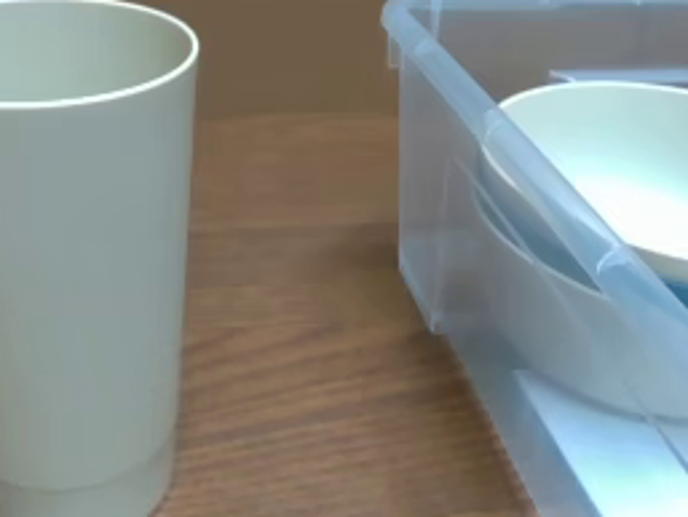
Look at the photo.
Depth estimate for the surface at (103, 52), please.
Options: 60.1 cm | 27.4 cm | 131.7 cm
27.4 cm
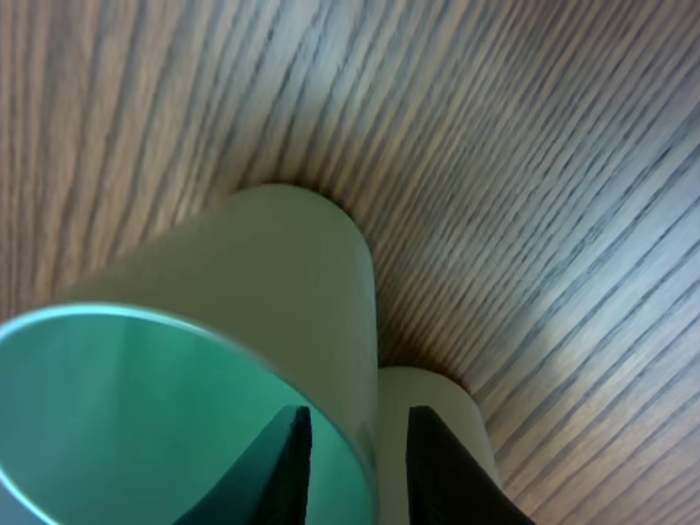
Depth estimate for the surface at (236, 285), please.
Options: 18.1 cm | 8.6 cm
8.6 cm
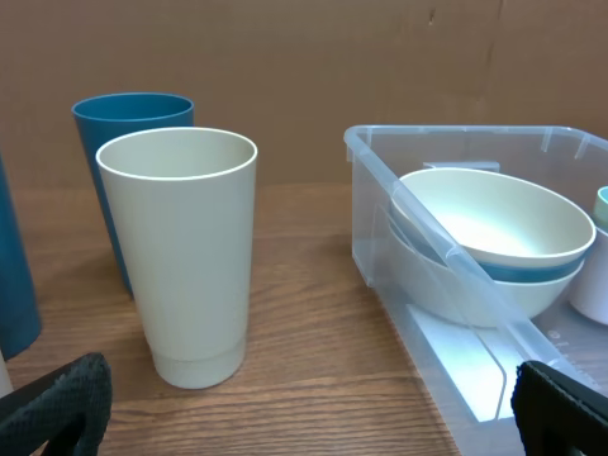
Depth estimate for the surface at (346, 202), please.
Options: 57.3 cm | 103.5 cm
57.3 cm
